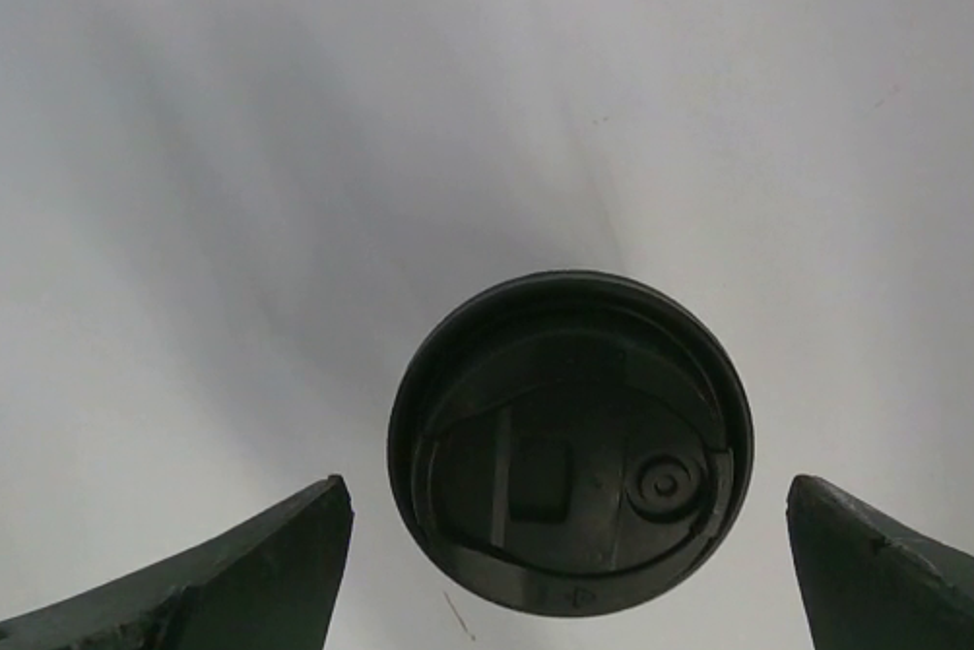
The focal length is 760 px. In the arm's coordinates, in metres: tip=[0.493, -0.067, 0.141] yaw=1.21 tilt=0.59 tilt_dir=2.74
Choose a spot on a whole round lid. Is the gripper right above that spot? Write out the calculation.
Whole round lid: pixel (569, 443)
Where the gripper would land: (563, 454)
Gap right in the image ≈ 0.001 m
Gap up in the image ≈ 0.003 m
Image right, in the arm's axes = (cos(yaw), sin(yaw)) = (cos(1.21), sin(1.21)) = (0.353, 0.936)
Image up, in the arm's axes = (-sin(yaw), cos(yaw)) = (-0.936, 0.353)
Move = gap right * image right + gap up * image up = 0.001 * (0.353, 0.936) + 0.003 * (-0.936, 0.353) = (-0.002, 0.002) m
New position = tip + move = (0.493, -0.067) + (-0.002, 0.002) = (0.491, -0.065) m
Distance to move = sqrt((-0.002)^2 + 0.002^2) = 0.003 m
Lined up (within 0.02 m)? 0.003 < 0.02, so yes
